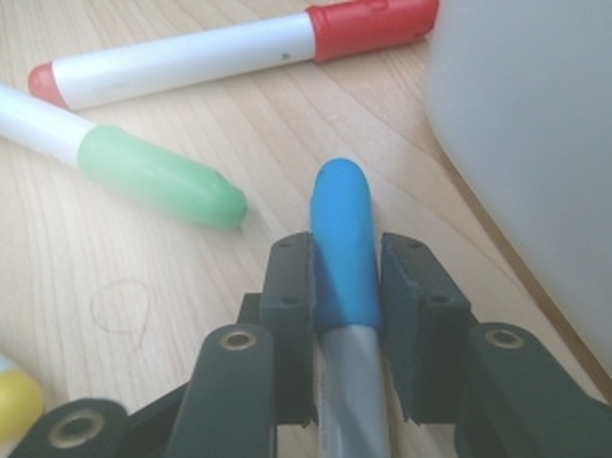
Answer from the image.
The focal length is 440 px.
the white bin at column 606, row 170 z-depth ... 7 centimetres
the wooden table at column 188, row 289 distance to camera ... 11 centimetres
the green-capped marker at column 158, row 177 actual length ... 5 centimetres
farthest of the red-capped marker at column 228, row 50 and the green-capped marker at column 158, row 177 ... the red-capped marker
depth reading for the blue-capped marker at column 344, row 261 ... 9 centimetres
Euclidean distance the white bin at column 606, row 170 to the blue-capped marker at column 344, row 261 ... 5 centimetres
